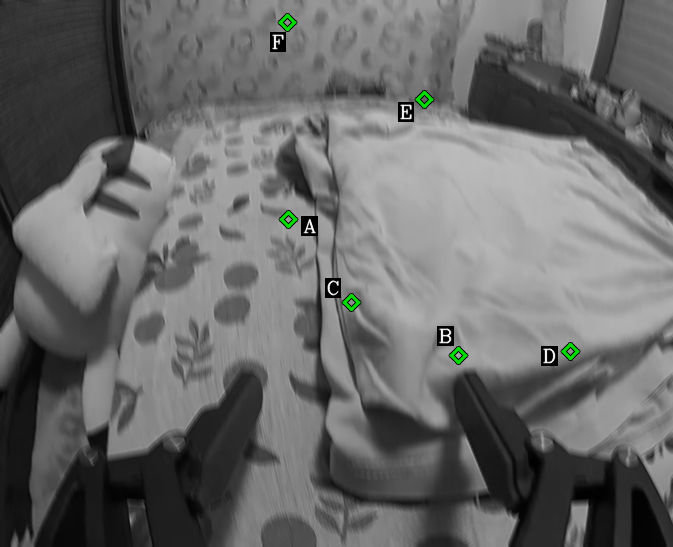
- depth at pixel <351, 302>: 5 inches.
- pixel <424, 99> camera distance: 75 inches.
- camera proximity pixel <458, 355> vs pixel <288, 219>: Pixel <458, 355>.
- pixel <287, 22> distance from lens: 57 inches.
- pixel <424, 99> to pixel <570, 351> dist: 87 inches.
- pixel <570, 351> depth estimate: 5 inches.
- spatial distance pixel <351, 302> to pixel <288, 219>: 4 inches.
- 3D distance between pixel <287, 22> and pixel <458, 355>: 80 inches.
